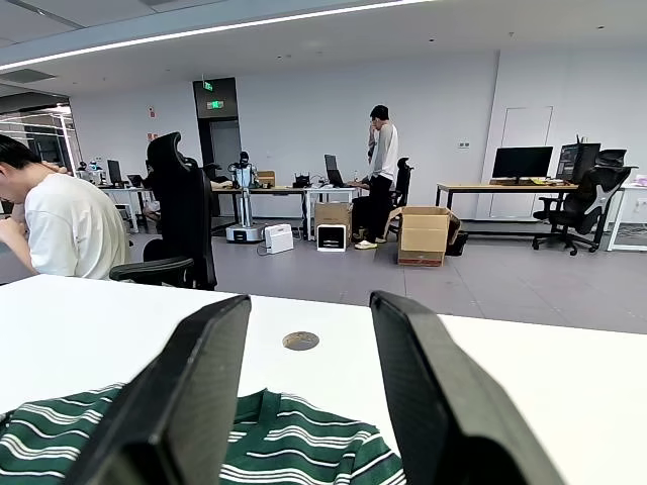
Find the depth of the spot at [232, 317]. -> About 8.5 centimetres from the camera.
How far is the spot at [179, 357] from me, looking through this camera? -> 6.5 centimetres from the camera.
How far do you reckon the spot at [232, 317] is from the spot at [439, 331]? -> Roughly 5.4 centimetres.
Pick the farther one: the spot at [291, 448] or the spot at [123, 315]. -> The farther one is the spot at [123, 315].
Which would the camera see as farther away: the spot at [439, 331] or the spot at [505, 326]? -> Looks like the spot at [505, 326].
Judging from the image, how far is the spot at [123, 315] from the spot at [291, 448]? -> Somewhere around 40.5 centimetres.
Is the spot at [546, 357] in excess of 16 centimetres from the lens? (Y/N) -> Y.
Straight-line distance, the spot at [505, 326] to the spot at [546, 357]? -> Around 7.4 centimetres, point to point.
